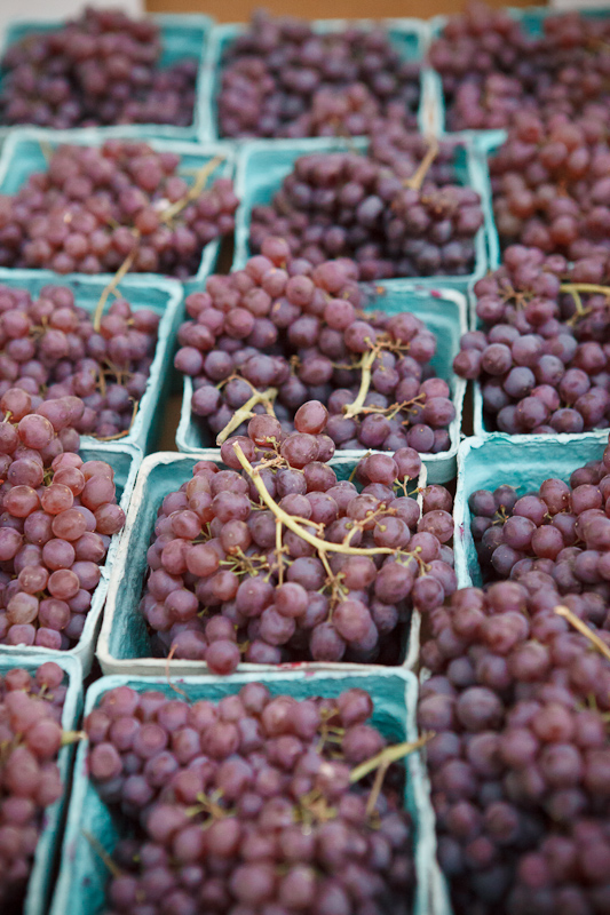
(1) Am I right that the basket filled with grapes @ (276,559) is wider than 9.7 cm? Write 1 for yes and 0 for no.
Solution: 1
